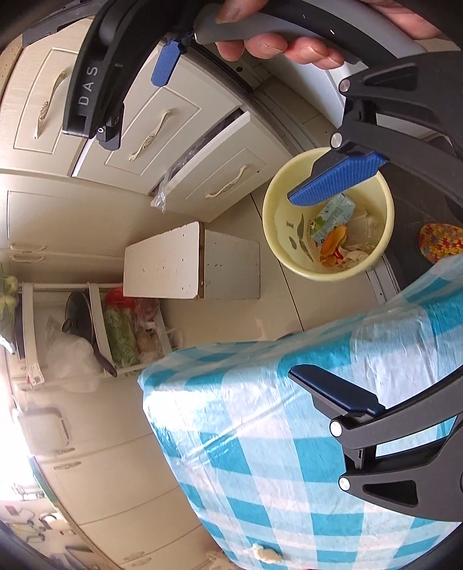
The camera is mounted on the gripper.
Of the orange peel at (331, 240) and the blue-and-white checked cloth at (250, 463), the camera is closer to the blue-and-white checked cloth.
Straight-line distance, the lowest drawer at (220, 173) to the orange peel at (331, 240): 294 mm.
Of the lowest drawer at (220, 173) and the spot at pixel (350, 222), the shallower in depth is the spot at pixel (350, 222).
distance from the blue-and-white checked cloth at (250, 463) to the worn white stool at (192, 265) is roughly 377 mm
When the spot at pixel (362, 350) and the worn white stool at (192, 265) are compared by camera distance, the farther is the worn white stool at (192, 265).
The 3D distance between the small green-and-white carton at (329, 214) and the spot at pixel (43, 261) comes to 867 mm.
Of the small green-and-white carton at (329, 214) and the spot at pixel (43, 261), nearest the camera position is the small green-and-white carton at (329, 214).
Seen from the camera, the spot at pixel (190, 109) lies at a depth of 309 mm.
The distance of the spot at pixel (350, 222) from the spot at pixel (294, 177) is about 158 mm.
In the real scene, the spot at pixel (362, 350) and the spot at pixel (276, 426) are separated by 90 mm, point to point.
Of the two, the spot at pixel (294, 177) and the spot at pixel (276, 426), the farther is the spot at pixel (294, 177).
